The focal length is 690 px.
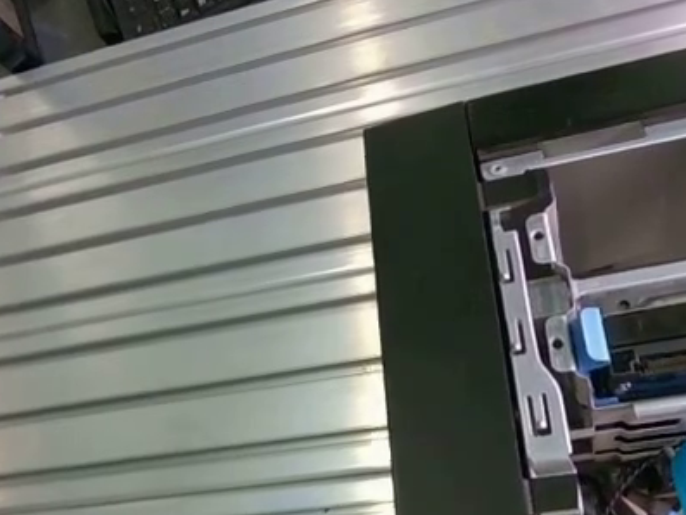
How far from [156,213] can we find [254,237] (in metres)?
0.081

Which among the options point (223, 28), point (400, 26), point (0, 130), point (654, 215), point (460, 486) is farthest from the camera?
point (0, 130)

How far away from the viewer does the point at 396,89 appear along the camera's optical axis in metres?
0.459

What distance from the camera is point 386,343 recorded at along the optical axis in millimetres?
201

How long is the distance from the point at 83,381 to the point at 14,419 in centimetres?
5.7

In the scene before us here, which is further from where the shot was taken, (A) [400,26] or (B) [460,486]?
(A) [400,26]

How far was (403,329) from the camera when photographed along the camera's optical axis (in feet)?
0.659

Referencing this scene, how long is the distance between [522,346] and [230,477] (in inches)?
9.85

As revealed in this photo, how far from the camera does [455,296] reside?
200 mm

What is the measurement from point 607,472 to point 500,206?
0.445 feet

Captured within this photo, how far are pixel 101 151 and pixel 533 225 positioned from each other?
40.2cm

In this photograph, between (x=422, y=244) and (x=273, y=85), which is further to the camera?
(x=273, y=85)

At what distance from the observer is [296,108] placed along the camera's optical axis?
0.482 meters

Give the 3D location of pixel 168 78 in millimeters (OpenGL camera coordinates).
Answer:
(-130, 133, -533)

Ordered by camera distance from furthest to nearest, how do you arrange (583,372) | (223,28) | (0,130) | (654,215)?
(0,130) > (223,28) > (654,215) > (583,372)

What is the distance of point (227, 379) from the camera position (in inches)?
16.40

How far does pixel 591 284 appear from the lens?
20.7 cm

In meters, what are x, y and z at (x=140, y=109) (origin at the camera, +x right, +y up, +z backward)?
(-0.149, 0.109, -0.530)

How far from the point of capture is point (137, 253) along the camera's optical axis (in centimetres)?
47.9

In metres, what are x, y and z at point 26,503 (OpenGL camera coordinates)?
(-0.195, -0.153, -0.428)

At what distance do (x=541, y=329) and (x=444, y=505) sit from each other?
6.2 centimetres

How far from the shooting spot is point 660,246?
326mm

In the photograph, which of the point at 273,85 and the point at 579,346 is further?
the point at 273,85
